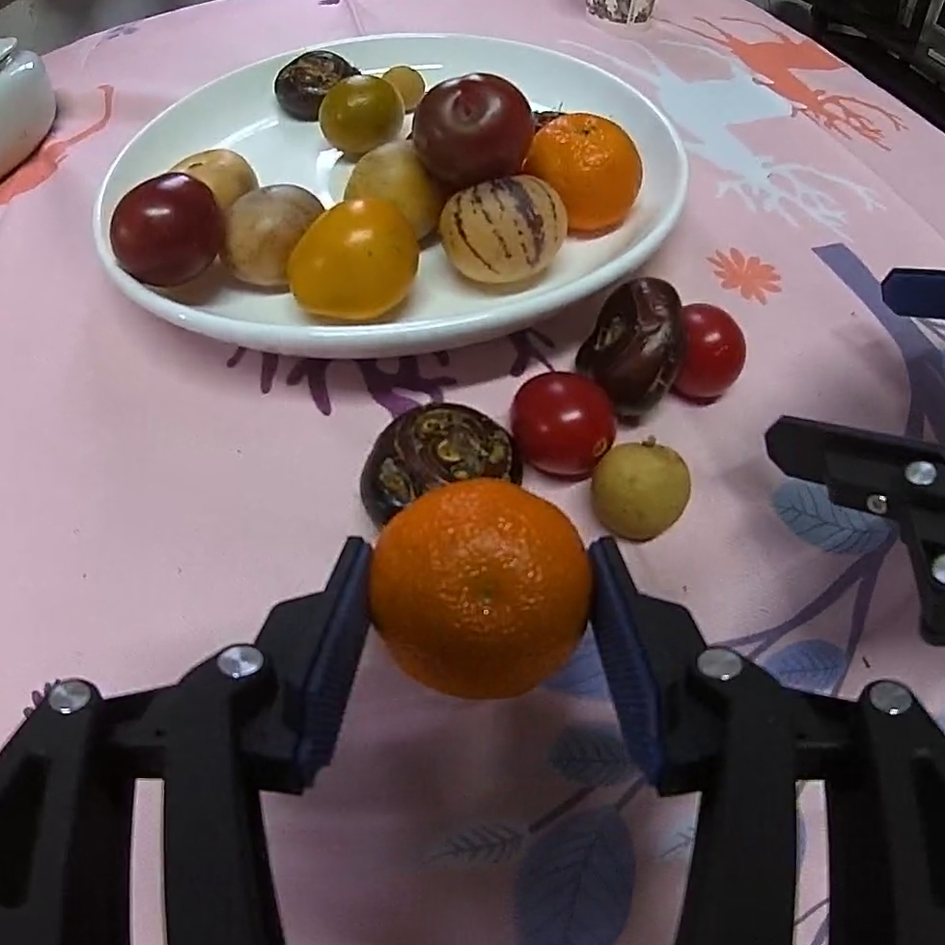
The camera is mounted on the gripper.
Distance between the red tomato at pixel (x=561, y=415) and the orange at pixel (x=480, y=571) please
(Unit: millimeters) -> 67
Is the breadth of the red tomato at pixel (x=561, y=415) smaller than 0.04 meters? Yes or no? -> Yes.
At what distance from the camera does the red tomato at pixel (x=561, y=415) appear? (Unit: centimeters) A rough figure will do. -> 16
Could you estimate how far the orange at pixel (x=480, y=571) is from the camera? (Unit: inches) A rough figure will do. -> 4
